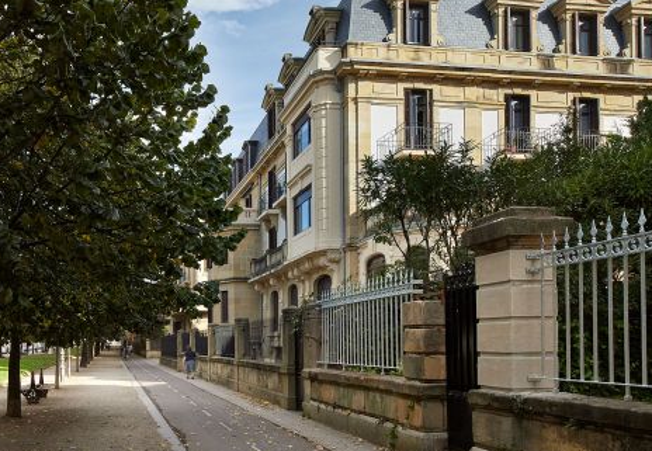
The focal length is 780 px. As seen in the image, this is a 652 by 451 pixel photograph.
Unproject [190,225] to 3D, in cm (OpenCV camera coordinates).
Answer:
(-147, 0, 845)

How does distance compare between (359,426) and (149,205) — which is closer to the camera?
(149,205)

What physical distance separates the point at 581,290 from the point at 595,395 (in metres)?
1.18

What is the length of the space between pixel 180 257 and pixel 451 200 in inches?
268

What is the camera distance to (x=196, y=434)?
14.5 meters

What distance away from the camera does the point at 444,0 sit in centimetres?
3065

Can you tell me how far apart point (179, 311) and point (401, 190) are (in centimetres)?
485

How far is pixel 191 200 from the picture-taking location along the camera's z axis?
8.43m

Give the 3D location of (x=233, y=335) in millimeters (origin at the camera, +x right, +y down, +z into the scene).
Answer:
(-3465, 4126, 29328)

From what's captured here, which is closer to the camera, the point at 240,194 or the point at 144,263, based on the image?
the point at 144,263

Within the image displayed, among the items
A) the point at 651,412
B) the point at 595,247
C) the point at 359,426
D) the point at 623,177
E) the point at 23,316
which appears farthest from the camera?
the point at 359,426

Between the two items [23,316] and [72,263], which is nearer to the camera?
[72,263]

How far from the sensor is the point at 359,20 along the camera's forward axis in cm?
2928

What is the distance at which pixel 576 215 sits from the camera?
949cm

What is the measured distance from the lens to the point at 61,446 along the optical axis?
1265cm

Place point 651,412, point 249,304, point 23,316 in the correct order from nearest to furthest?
point 651,412, point 23,316, point 249,304

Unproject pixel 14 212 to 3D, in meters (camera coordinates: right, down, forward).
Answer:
(-2.98, -0.12, 7.35)

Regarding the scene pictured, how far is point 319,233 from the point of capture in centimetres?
2928

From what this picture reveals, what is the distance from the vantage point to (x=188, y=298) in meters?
12.1

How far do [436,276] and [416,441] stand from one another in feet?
8.33

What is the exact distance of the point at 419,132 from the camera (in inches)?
1134

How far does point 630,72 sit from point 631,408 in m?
27.4

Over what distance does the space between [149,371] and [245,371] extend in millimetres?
21580
